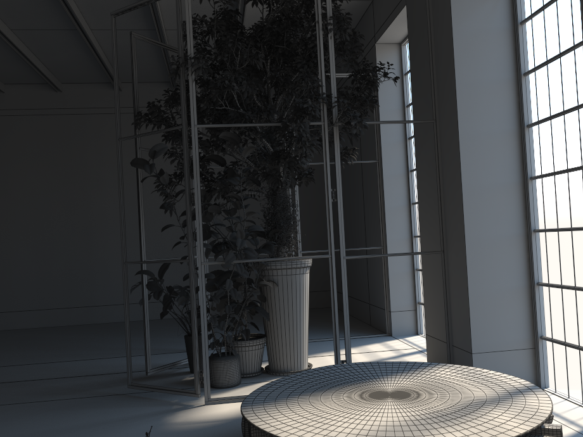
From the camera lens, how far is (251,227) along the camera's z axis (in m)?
4.53

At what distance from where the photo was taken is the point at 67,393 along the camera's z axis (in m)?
5.10

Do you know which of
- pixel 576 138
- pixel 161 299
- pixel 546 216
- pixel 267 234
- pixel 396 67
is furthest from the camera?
pixel 161 299

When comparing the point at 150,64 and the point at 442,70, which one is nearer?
the point at 442,70

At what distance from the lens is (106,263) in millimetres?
10078

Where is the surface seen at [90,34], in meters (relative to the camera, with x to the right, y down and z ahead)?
(-2.74, -2.52, 7.75)

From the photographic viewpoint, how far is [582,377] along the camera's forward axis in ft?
13.0

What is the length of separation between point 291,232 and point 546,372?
8.44ft

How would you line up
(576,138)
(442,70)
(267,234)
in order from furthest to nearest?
1. (267,234)
2. (442,70)
3. (576,138)

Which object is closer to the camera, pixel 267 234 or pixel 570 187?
pixel 570 187

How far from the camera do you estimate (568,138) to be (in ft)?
13.1

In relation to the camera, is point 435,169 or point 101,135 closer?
point 435,169

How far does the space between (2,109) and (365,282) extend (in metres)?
7.03

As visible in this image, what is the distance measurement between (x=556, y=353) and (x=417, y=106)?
2488 millimetres

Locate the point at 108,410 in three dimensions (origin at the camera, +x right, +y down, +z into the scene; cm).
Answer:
(-147, 154, 450)

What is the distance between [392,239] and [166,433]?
414 centimetres

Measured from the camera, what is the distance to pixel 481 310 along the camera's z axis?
444 cm

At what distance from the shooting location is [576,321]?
4.00m

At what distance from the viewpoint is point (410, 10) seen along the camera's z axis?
541 cm

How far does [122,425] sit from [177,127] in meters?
2.34

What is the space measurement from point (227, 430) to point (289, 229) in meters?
2.25

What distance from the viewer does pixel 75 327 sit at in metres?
9.62

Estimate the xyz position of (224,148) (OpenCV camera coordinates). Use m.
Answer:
(-0.70, -0.72, 5.82)
